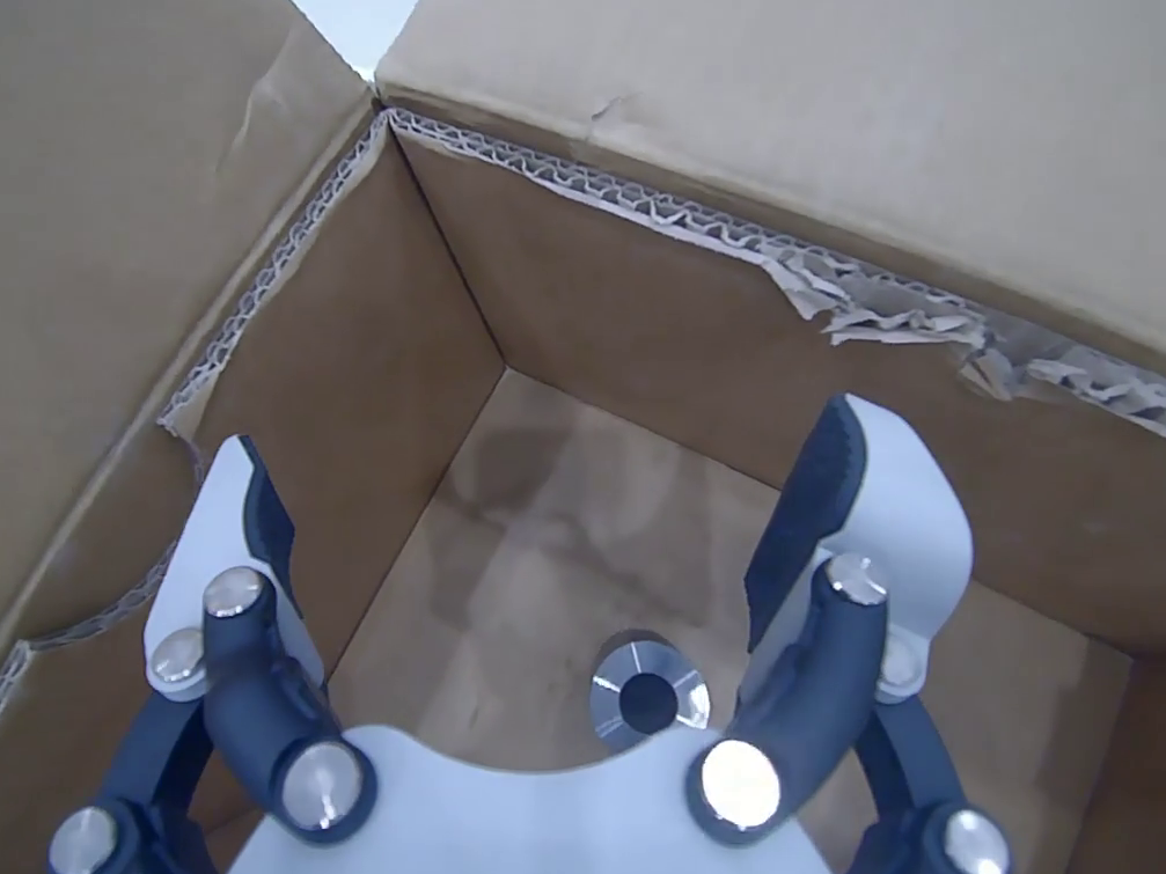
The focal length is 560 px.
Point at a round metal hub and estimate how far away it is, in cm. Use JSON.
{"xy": [644, 687], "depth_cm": 18.0}
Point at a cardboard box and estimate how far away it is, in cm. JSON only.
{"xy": [772, 93], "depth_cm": 11.0}
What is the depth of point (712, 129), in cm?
11.1
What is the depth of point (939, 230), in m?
0.099
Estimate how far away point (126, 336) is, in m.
0.111
